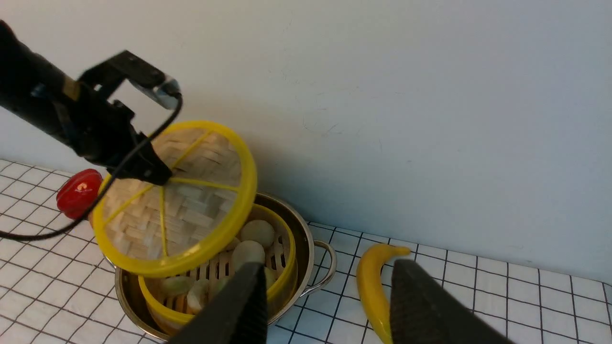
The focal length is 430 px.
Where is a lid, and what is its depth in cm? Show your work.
Pixel: (164, 226)
Edge pixels: (120, 267), (241, 139)
Apparent size = √((241 - 120)² + (267 - 139)²) = 176 px
Actual size ≈ 22.2 cm
Distance = focal length × actual size / apparent size = 430 × 22.2 / 176 = 54.2 cm
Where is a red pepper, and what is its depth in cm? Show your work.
Pixel: (77, 194)
Edge pixels: (61, 211), (97, 172)
Apparent size = √((97 - 61)² + (211 - 172)²) = 53 px
Actual size ≈ 9.1 cm
Distance = focal length × actual size / apparent size = 430 × 9.1 / 53 = 73.8 cm
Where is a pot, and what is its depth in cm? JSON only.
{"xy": [130, 296], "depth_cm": 60.0}
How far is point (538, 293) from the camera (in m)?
0.67
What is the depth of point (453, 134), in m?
0.59
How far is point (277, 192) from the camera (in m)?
0.76
